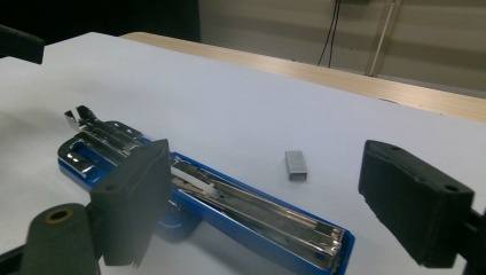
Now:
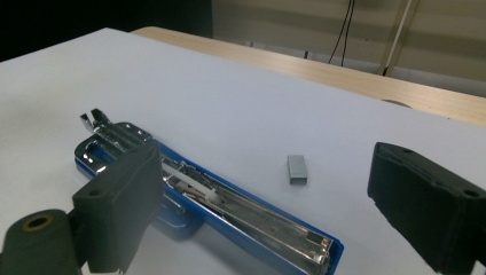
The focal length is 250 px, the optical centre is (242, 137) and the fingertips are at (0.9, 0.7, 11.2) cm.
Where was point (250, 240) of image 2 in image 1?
[254, 234]
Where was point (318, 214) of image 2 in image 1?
[320, 210]
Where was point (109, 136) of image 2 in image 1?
[96, 135]
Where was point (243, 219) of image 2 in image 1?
[246, 213]
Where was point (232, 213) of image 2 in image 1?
[233, 208]
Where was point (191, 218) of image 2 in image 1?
[188, 216]
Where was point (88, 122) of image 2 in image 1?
[73, 119]
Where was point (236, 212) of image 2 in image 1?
[237, 206]
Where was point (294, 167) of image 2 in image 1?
[293, 163]
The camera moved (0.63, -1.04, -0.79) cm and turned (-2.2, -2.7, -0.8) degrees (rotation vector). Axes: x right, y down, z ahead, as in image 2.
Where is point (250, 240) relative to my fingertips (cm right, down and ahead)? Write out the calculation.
Match in image 1: (254, 234)
Lens distortion: small
Without the rotation = (254, 234) rotated by (2.2, 2.7, 0.8) degrees = (264, 224)
Parallax in y = 224 - 240 = -16 px
Pixels from centre = 224 - 137 = 87 px
Depth = (focal length * move down - pixels from centre * move ahead) / parallax = (250 * (-1.04) - 87 * (-0.79)) / (-16) = (-260 - (-68.73)) / (-16) = -191.27 / (-16) = 12.0 cm
Right of the camera = (x - centre x) * depth / focal length = (250 - 242) * 12.0 / 250 = 0.4 cm
Down from the camera = (y - centre y) * depth / focal length = (240 - 137) * 12.0 / 250 = 4.9 cm
Offset = (right, down, depth) - fingertips = (0.4, 4.9, 12.0) - (0.9, 0.7, 11.2) = (-0.5, 4.2, 0.8) cm
Would the fingertips close on that exact spot? no
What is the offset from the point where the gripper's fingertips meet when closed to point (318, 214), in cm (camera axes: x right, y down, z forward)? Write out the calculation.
Match in image 1: (320, 210)
Lens distortion: small
Without the rotation = (320, 210) rotated by (2.2, 2.7, 0.8) degrees = (331, 202)
Parallax in x = 331 - 318 = 13 px
Pixels from centre = 331 - 242 = 89 px
Depth = (focal length * move right - pixels from centre * move ahead) / parallax = (250 * 0.63 - 89 * (-0.79)) / 13 = (157.5 - (-70.31)) / 13 = 227.81 / 13 = 17.5 cm
Right of the camera = (x - centre x) * depth / focal length = (318 - 242) * 17.5 / 250 = 5.3 cm
Down from the camera = (y - centre y) * depth / focal length = (214 - 137) * 17.5 / 250 = 5.4 cm
Offset = (right, down, depth) - fingertips = (5.3, 5.4, 17.5) - (0.9, 0.7, 11.2) = (4.4, 4.7, 6.3) cm
Would the fingertips close on that exact spot? no
